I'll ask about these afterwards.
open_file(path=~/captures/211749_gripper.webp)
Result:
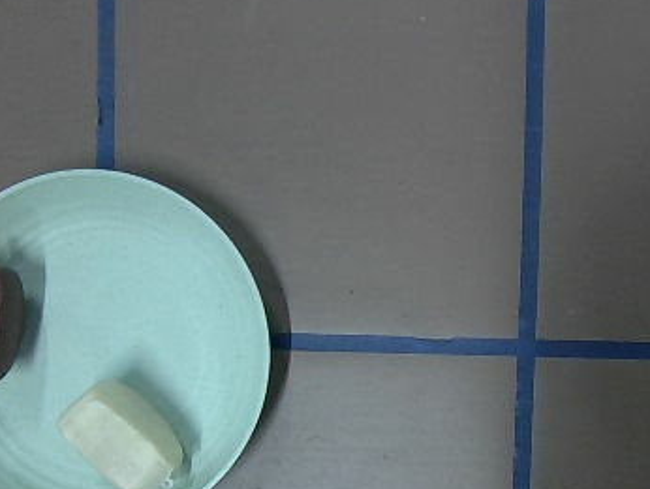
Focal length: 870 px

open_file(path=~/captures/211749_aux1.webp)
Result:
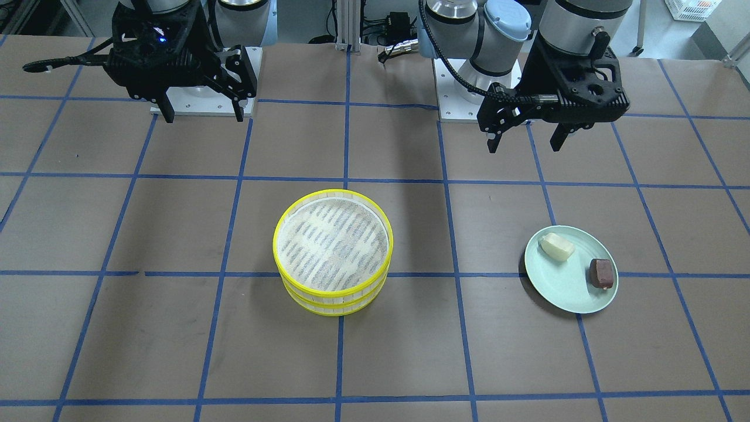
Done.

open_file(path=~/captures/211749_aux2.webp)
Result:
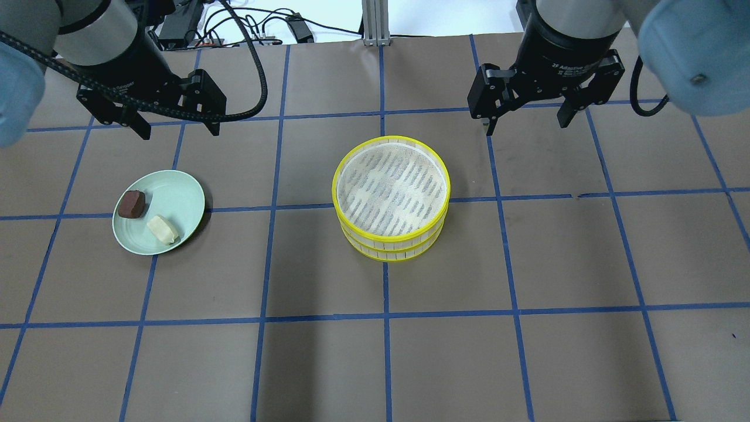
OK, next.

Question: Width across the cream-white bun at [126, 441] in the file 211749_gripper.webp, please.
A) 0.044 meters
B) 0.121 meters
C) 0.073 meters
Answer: A

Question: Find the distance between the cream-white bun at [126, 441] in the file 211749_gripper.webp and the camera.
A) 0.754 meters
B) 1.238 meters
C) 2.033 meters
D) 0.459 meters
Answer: D

